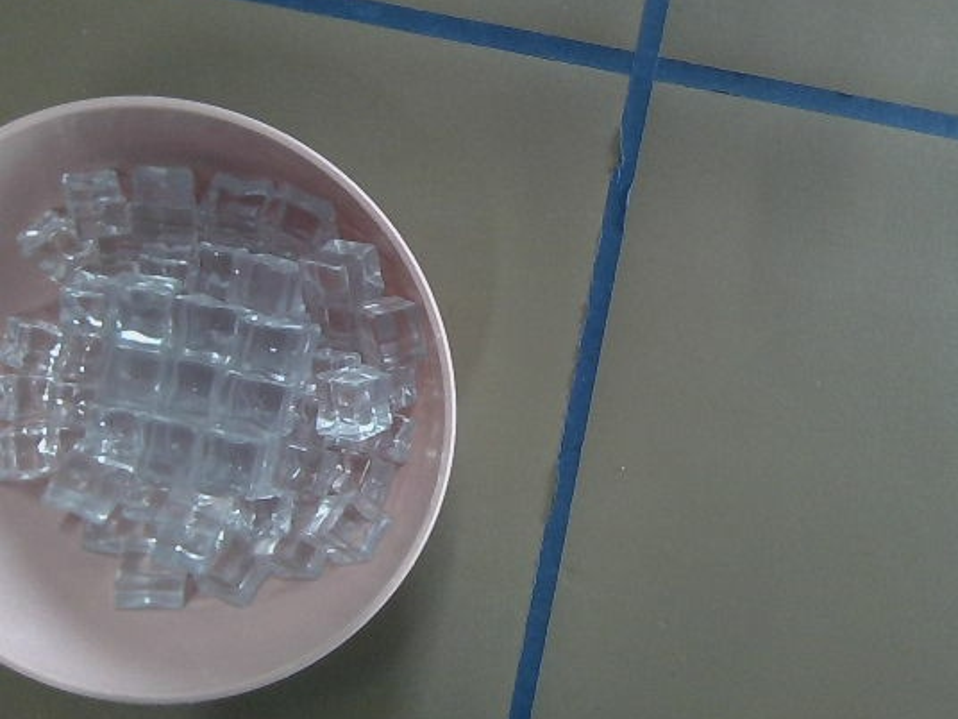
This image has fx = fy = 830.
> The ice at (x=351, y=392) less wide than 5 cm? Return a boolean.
true
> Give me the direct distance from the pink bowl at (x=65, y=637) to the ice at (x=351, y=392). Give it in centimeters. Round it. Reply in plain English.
The pink bowl at (x=65, y=637) and the ice at (x=351, y=392) sit about 13 cm from each other.
